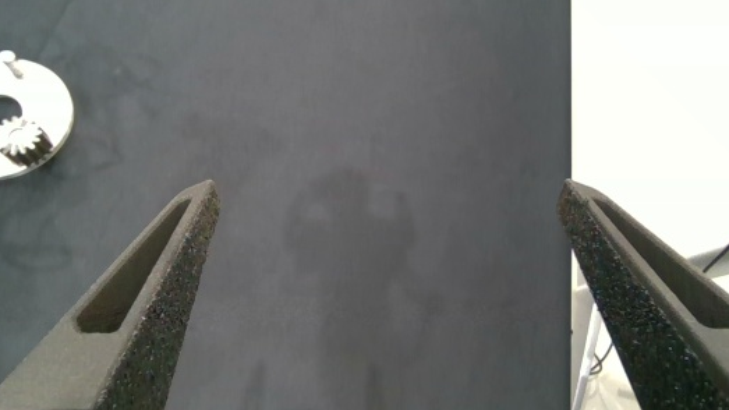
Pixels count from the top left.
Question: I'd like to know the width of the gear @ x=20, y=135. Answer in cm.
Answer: Something like 4.8cm.

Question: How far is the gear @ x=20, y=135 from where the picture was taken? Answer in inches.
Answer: The camera is 16.9in from the gear @ x=20, y=135.

